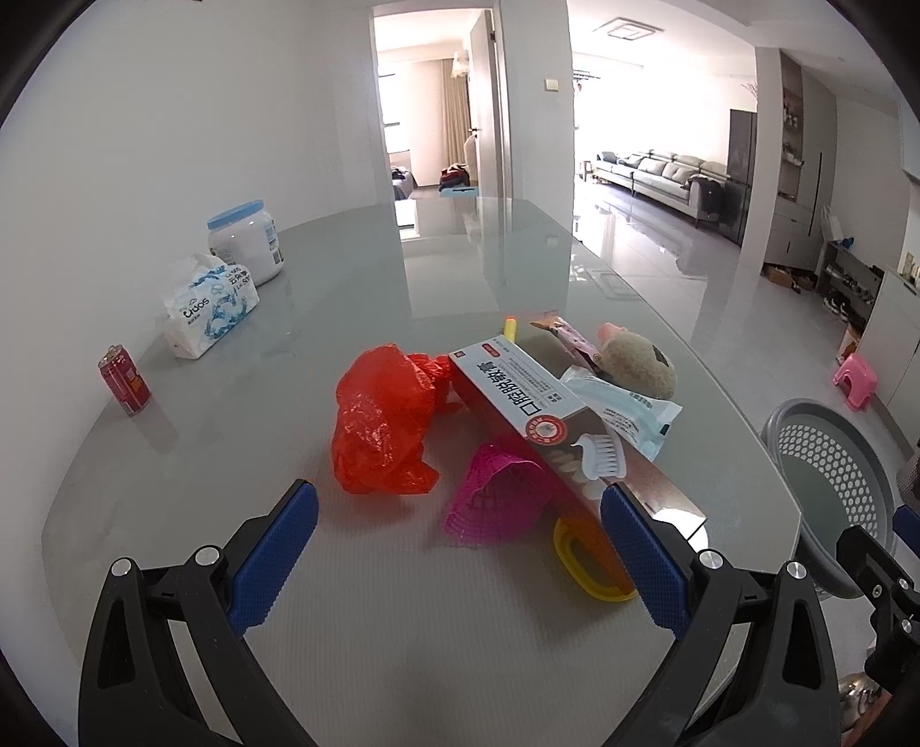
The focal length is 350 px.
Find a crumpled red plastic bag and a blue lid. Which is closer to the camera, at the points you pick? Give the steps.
Crumpled red plastic bag: pixel (386, 417), depth ~ 21.0 cm
Blue lid: pixel (237, 214), depth ~ 51.0 cm
Compare the depths: 21.0 < 51.0
Closer to the camera: crumpled red plastic bag
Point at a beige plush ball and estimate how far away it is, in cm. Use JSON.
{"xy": [639, 365], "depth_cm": 25.2}
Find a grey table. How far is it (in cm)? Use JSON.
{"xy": [374, 621], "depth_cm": 17.4}
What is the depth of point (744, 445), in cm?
24.1
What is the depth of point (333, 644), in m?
0.160
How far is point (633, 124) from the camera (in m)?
4.273
